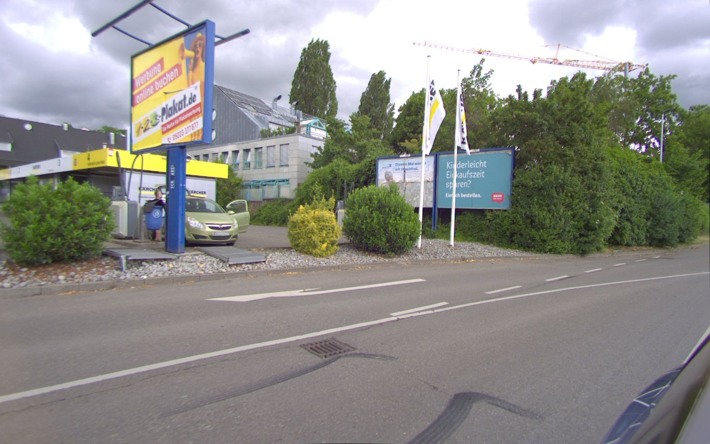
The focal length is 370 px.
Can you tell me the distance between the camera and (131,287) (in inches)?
269

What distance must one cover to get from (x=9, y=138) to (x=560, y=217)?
64729 mm

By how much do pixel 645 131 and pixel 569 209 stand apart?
1835 cm

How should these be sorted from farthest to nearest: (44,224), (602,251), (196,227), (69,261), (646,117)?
(646,117) > (602,251) > (196,227) > (69,261) > (44,224)

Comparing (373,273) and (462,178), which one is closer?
(373,273)

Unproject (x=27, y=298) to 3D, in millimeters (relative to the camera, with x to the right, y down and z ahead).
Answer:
(-5115, 1232, 5822)

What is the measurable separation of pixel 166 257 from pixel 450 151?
14.5 meters

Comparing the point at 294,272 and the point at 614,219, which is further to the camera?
the point at 614,219

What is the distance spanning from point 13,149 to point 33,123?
7033 mm

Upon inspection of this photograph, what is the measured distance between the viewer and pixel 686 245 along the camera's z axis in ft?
73.8

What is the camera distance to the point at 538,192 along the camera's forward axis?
15.6 metres

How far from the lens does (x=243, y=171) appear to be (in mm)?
35930

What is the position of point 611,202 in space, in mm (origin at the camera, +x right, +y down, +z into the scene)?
(11853, -657, 16652)

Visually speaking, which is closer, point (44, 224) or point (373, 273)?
point (44, 224)

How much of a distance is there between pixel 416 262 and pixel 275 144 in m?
24.6

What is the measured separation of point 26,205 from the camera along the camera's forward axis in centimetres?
657

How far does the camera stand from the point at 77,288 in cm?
642

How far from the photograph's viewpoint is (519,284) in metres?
8.66

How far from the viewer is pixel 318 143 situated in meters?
33.4

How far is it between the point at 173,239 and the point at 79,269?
7.37ft

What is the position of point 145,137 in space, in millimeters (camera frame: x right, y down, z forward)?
(-5529, -2091, 9936)

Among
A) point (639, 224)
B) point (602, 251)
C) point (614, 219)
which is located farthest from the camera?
point (639, 224)

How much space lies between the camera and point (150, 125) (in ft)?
32.1
